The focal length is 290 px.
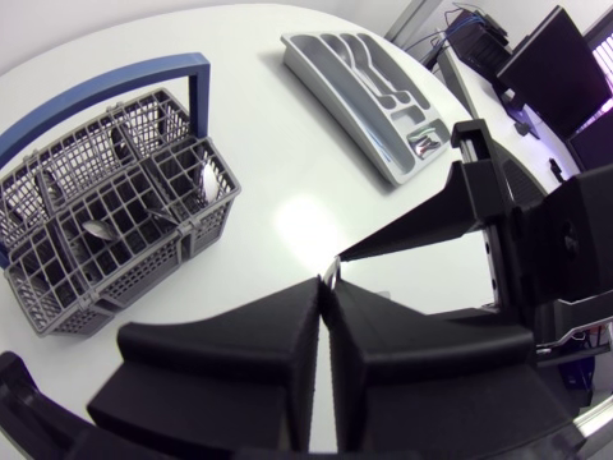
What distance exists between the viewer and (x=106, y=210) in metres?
0.19

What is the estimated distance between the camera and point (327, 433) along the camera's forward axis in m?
0.29

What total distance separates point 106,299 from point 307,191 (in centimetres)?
29.9

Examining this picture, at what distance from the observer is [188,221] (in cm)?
21.3

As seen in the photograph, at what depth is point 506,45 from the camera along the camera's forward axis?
34.78 inches

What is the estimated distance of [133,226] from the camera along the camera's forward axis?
19.8 centimetres

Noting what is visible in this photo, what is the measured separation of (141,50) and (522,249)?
60.0 centimetres

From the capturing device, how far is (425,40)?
1.19 meters

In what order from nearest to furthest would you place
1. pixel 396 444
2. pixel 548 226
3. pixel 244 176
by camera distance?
1. pixel 396 444
2. pixel 548 226
3. pixel 244 176

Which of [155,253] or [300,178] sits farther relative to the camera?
[300,178]

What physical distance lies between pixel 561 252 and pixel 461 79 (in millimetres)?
1131

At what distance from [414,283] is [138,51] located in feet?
2.06

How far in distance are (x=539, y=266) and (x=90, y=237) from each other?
28.4 cm

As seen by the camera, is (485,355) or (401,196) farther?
(401,196)

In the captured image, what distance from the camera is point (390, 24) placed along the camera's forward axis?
1042mm

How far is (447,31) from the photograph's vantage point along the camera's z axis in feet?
3.34

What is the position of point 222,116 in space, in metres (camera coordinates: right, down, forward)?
(-0.131, -0.171, 0.408)

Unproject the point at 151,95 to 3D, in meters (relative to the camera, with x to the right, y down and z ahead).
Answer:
(-0.159, -0.131, 0.239)

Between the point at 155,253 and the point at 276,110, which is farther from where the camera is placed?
the point at 276,110

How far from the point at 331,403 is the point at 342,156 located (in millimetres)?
373

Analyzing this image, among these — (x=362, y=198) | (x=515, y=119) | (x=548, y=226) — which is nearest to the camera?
(x=548, y=226)

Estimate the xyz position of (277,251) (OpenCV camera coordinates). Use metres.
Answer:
(-0.036, 0.027, 0.363)

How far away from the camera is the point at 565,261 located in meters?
0.08
